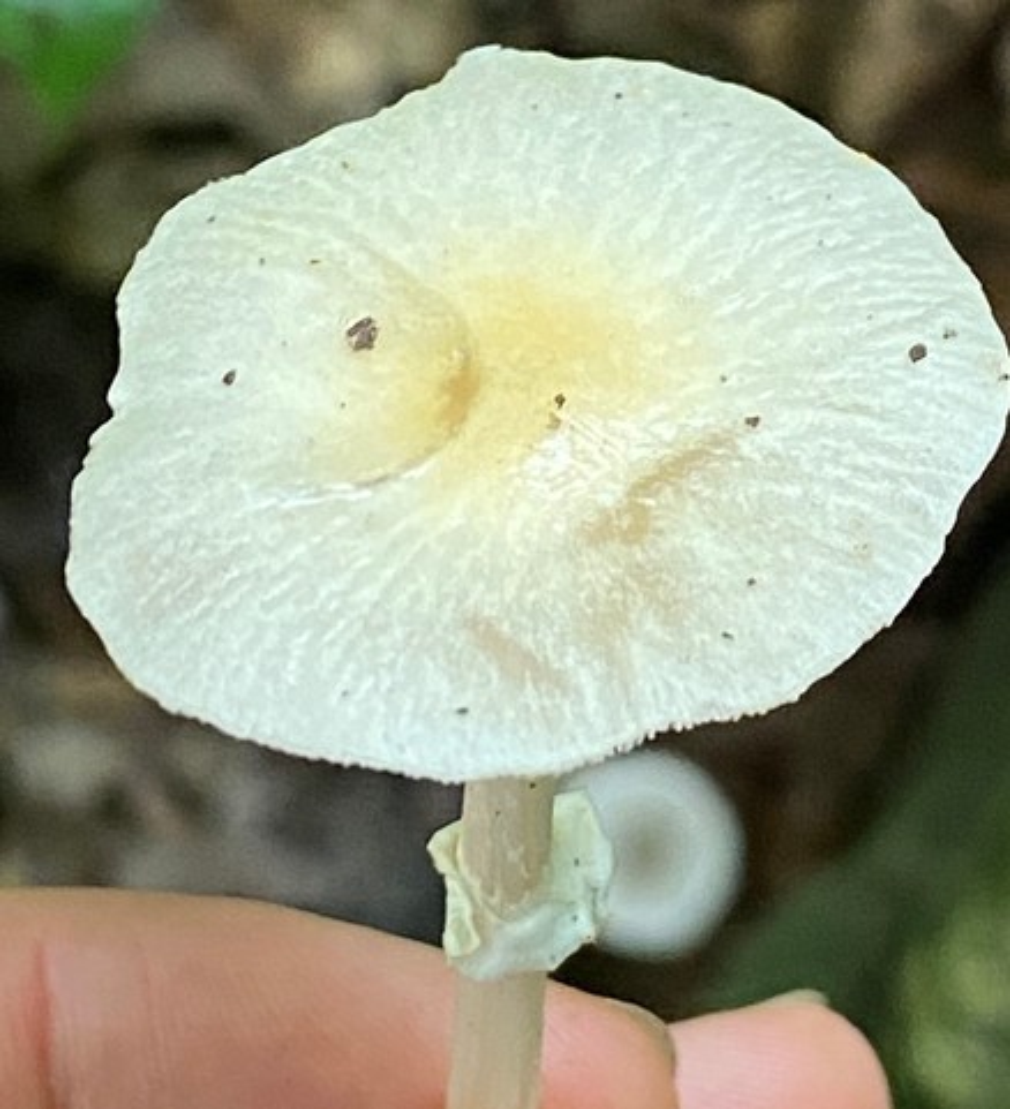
Estimate the distance between the camera and the white mushroom cap located at (665, 851). Use a full sentence.
=> The camera sees the white mushroom cap located at (665, 851) at a depth of 50.3 cm.
The white mushroom cap located at (665, 851), length end to end? Use a full sentence.
=> The maximum extent of the white mushroom cap located at (665, 851) is roughly 3.0 cm.
